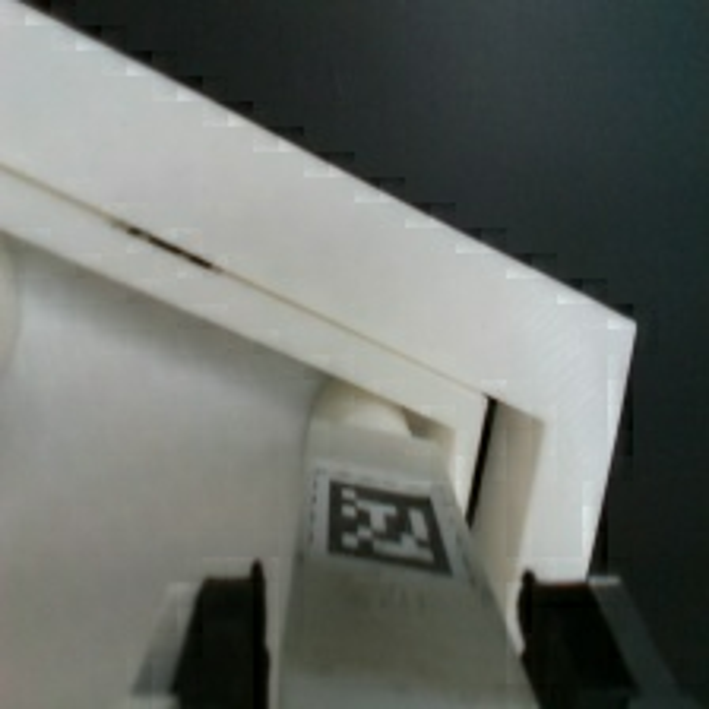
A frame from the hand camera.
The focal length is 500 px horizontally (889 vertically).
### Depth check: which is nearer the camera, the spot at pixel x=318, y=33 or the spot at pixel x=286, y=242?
the spot at pixel x=286, y=242

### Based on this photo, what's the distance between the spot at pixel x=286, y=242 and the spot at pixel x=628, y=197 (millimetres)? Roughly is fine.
108 mm

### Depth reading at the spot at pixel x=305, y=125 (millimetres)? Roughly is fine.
141 mm

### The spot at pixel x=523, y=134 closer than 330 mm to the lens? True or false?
true

